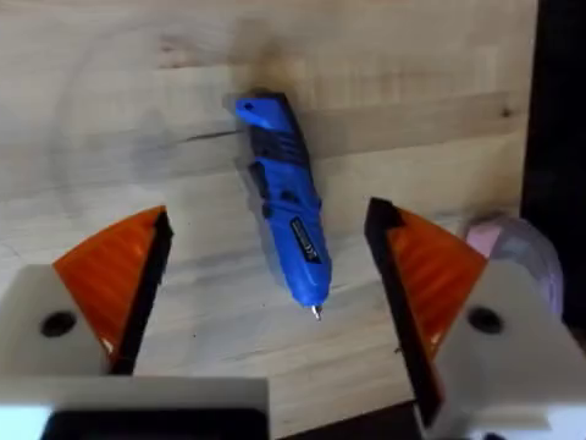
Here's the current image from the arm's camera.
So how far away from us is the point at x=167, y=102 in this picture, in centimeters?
36.6 cm
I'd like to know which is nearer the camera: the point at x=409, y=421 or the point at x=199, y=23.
The point at x=199, y=23
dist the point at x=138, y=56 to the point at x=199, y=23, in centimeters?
5.8 cm
